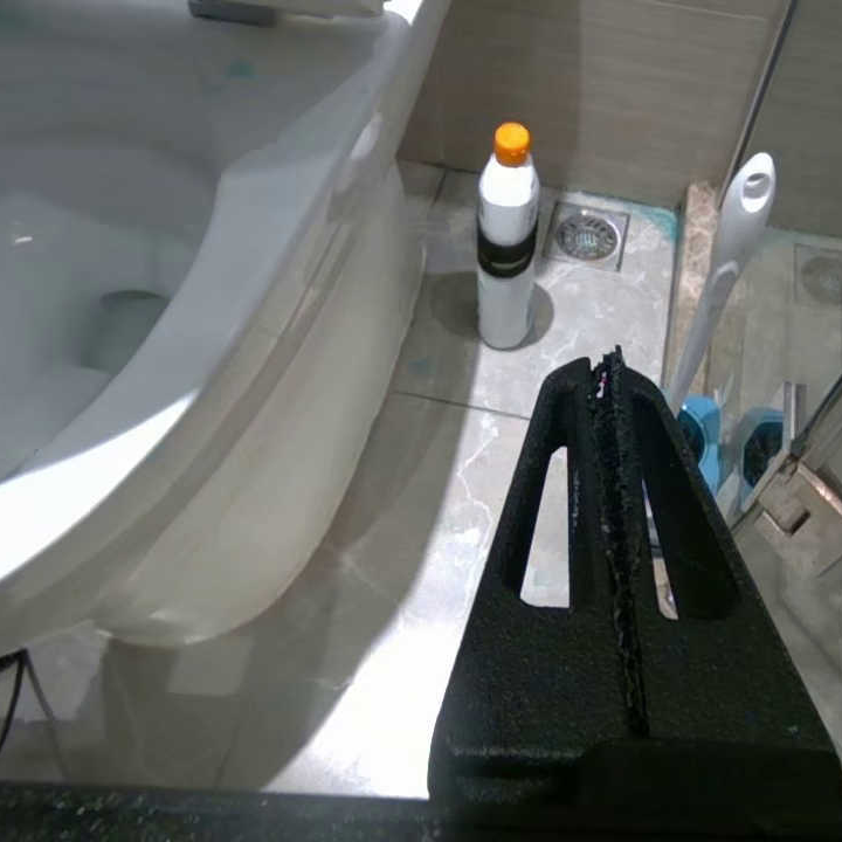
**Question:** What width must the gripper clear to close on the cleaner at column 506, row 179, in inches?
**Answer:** It's about 2.2 in across.

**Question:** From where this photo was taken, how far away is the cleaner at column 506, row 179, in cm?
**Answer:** Depth: 67.6 cm.

